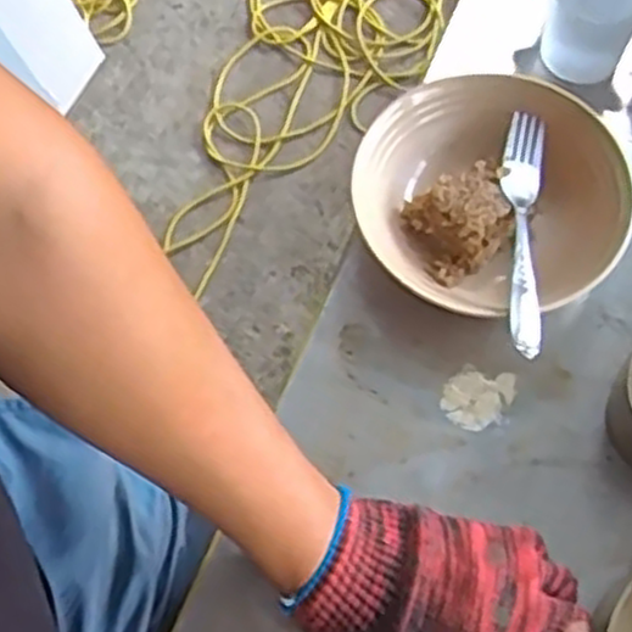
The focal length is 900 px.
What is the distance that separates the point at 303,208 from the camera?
57.58 inches

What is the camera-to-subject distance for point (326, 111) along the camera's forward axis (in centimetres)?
154.4

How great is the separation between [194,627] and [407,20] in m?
1.37

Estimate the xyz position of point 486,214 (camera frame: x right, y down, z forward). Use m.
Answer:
(0.104, -0.062, 0.539)

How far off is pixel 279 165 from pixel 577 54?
35.92 inches

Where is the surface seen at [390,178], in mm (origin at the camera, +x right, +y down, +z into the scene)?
(48, -88, 565)

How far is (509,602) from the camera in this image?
44.3cm

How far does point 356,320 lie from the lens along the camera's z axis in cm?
56.2

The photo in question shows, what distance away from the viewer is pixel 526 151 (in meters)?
0.57

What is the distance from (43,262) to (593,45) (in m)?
0.43

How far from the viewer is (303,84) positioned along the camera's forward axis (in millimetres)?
1565

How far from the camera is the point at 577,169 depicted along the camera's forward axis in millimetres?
559

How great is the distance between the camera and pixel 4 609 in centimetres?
38.1

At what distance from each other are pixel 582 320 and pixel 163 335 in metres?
0.29

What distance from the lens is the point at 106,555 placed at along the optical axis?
49.6 centimetres

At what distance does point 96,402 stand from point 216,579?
0.17 metres

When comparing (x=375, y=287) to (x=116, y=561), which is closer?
(x=116, y=561)

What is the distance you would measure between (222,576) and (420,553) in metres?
0.12

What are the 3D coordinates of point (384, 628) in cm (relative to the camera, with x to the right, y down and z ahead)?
(3.4, 14.9, 43.8)
